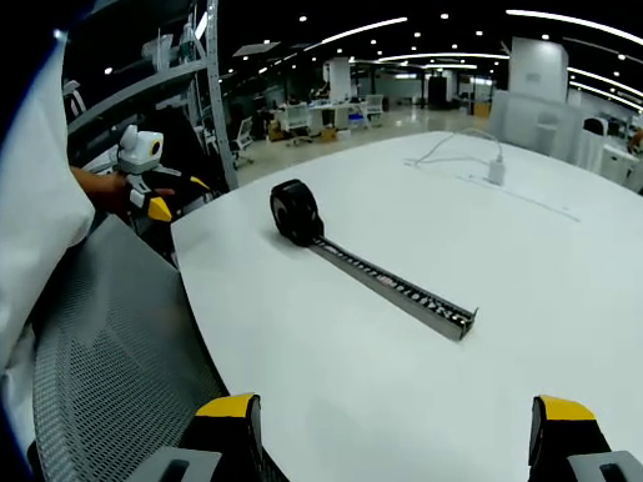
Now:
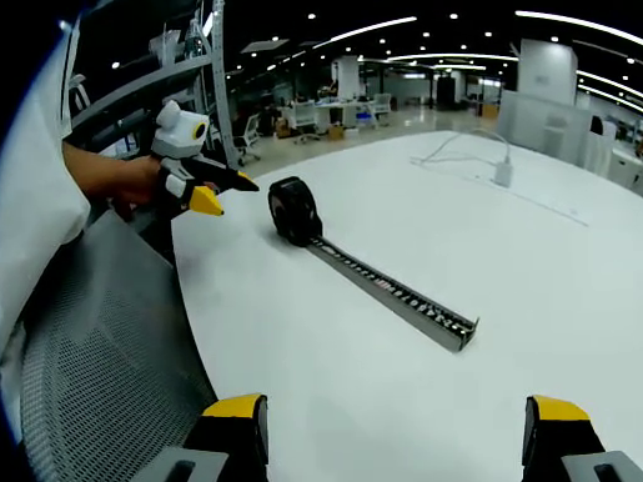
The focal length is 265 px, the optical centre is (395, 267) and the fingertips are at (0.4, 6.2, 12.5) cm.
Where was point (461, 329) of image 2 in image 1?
[461, 320]
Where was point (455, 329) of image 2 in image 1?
[455, 319]
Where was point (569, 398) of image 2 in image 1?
[575, 398]
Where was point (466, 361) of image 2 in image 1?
[466, 353]
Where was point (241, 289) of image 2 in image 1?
[244, 289]
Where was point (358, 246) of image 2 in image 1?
[360, 245]
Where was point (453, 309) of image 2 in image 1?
[452, 301]
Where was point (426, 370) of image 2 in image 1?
[426, 365]
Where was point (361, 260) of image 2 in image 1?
[363, 258]
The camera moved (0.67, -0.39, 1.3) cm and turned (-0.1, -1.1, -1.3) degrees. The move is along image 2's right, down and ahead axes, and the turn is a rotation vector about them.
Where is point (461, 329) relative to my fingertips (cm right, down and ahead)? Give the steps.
In image 1: (461, 320)
Lens distortion: small
Corrected for the turn = (461, 320) rotated by (0.1, 1.1, 1.3) degrees = (465, 321)
Disparity in y = 321 − 329 = -8 px, too small to triangulate
Estimated depth ≈ 21.5 cm
Right of the camera ≈ 5.5 cm
Down from the camera ≈ 5.2 cm
Offset = (right, down, depth) − fingertips = (5.5, 5.2, 21.5) − (0.4, 6.2, 12.5) = (5.1, -1.0, 9.0) cm
Is that point where the fingertips would close? no
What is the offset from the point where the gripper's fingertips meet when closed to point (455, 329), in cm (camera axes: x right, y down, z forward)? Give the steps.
In image 1: (455, 319)
Lens distortion: small
Corrected for the turn = (455, 319) rotated by (0.1, 1.1, 1.3) degrees = (459, 320)
Disparity in y = 320 − 329 = -9 px, too small to triangulate
Estimated depth ≈ 21.7 cm
Right of the camera ≈ 5.0 cm
Down from the camera ≈ 5.2 cm
Offset = (right, down, depth) − fingertips = (5.0, 5.2, 21.7) − (0.4, 6.2, 12.5) = (4.6, -1.0, 9.2) cm
Is that point where the fingertips would close? no
